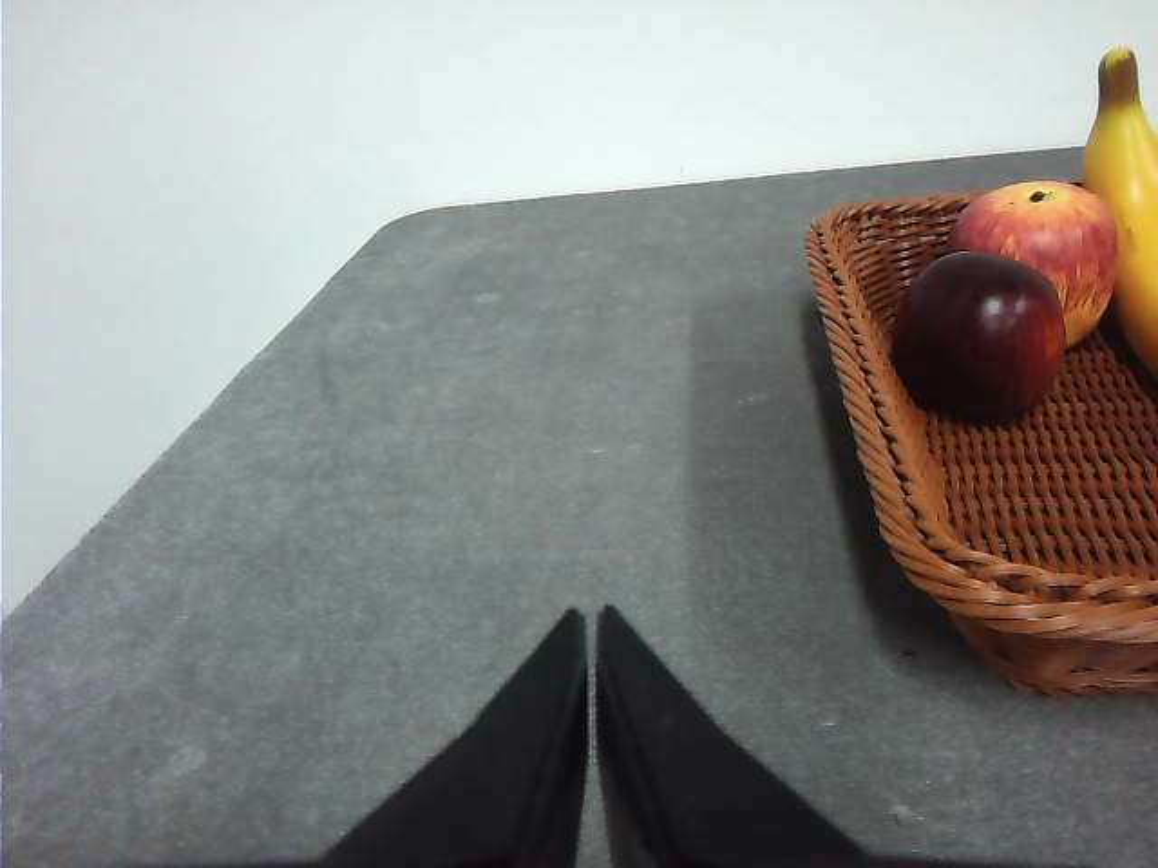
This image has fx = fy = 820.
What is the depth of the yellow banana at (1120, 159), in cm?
36.1
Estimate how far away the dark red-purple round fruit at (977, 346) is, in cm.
32.1
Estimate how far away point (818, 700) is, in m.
0.251
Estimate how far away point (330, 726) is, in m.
0.267
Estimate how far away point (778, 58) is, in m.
0.650
